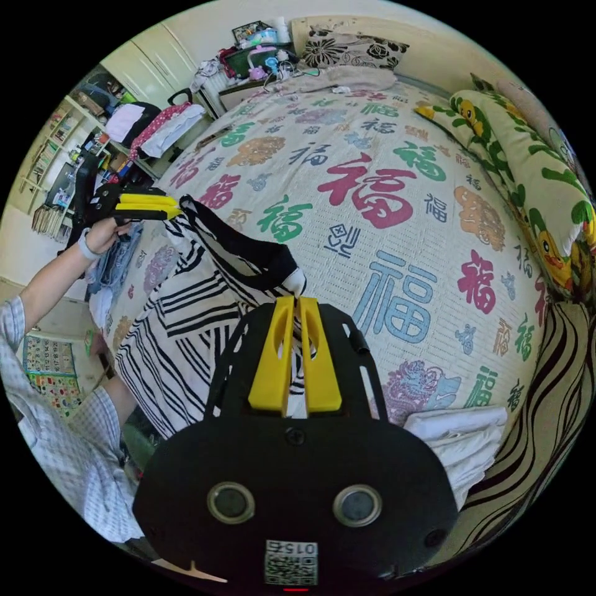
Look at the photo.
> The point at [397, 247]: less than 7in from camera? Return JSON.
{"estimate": false}
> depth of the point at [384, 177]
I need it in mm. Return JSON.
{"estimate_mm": 298}
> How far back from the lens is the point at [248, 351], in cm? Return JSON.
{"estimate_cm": 7.8}
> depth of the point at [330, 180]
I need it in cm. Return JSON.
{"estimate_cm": 31.9}
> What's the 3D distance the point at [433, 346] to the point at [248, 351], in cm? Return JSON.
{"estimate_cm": 29.9}
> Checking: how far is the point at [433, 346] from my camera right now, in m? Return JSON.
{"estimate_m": 0.234}
